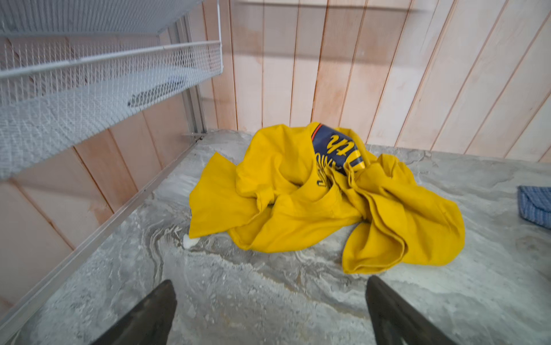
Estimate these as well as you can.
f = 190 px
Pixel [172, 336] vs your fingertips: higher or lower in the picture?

lower

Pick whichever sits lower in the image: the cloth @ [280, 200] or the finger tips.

the finger tips

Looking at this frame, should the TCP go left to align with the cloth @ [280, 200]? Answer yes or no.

no

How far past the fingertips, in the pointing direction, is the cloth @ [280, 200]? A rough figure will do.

14cm

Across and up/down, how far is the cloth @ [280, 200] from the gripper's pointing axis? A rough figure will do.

right 1cm, down 5cm

